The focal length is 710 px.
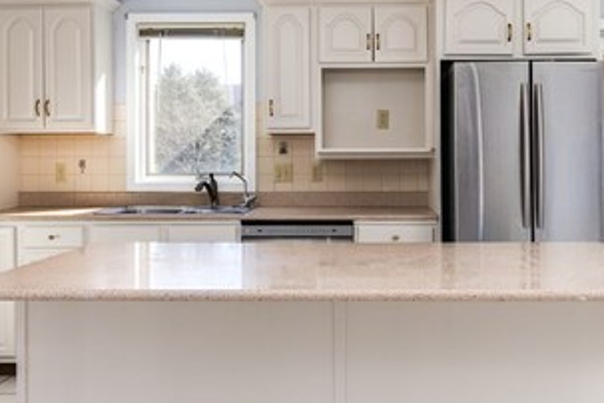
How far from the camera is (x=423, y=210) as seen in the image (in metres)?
4.36

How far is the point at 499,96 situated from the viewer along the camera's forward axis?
372 centimetres

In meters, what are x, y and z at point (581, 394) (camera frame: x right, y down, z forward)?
(0.76, 0.53, 1.92)

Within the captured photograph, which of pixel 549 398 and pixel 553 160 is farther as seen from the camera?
pixel 553 160

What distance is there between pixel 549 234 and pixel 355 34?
1.60m

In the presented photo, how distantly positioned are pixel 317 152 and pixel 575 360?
264 centimetres

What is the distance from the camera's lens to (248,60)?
4591 millimetres

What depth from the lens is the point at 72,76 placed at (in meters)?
4.38

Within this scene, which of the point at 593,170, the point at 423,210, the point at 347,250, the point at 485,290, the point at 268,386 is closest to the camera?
the point at 485,290

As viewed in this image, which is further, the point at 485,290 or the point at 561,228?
the point at 561,228

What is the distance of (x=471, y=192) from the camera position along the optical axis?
375cm

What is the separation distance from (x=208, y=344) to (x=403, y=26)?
273 cm

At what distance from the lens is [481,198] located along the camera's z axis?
12.3 ft

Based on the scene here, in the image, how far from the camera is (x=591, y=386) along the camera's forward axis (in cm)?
191

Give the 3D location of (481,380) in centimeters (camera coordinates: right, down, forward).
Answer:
(50, 49, 195)

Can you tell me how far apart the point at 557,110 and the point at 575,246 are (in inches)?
54.7

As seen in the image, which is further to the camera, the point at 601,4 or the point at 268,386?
the point at 601,4

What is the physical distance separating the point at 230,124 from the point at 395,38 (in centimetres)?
123

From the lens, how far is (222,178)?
4652 millimetres

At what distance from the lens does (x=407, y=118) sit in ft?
14.8

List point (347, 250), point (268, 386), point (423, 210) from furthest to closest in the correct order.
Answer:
point (423, 210) > point (347, 250) > point (268, 386)

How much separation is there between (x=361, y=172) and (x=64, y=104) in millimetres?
1864

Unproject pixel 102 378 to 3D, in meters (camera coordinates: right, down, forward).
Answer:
(-0.55, 0.49, 2.03)
